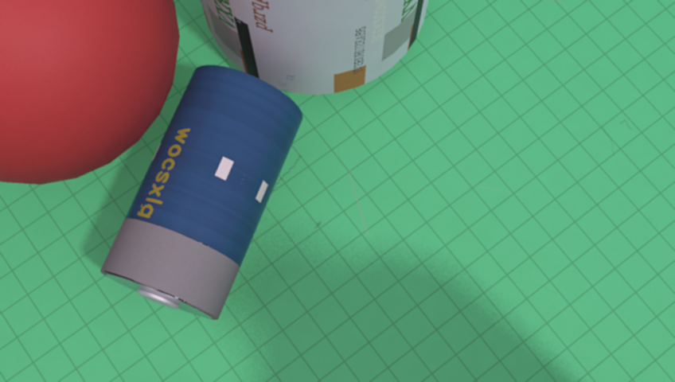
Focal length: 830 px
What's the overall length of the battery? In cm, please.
6.3
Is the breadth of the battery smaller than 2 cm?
No.
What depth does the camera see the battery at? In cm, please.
20.9
